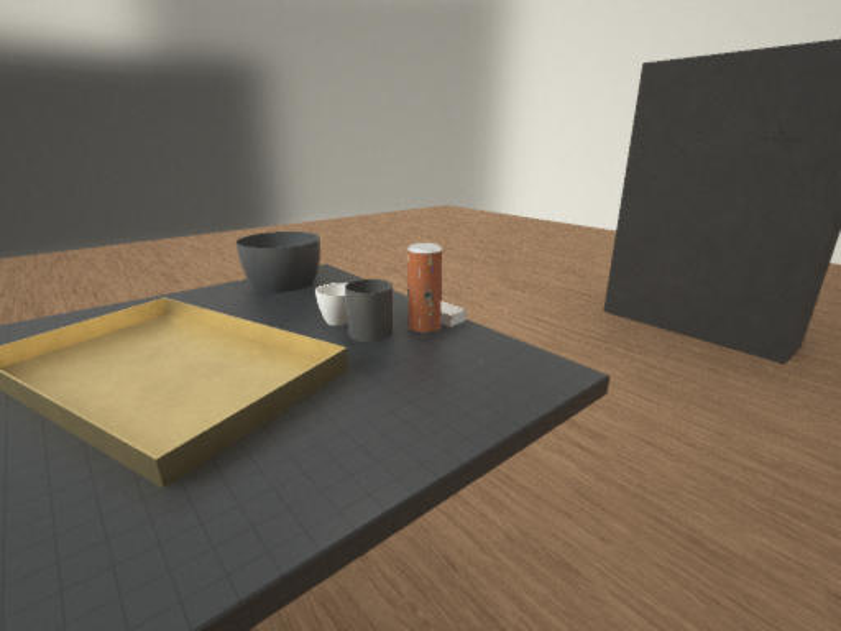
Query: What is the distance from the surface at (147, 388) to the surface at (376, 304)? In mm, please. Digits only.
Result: 308
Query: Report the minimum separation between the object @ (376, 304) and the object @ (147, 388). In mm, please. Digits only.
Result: 77
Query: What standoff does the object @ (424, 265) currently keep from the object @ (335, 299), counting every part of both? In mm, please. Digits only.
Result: 87
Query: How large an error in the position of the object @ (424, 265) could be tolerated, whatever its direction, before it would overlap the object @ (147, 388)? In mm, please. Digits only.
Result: 146
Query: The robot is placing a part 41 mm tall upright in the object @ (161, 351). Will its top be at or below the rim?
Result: no
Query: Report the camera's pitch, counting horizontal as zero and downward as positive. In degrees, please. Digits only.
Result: 21
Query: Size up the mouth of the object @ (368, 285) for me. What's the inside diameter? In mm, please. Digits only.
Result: 69
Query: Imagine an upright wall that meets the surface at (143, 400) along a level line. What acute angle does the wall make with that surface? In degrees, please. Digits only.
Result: 90
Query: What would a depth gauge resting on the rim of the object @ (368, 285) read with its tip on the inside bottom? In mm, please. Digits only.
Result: 74
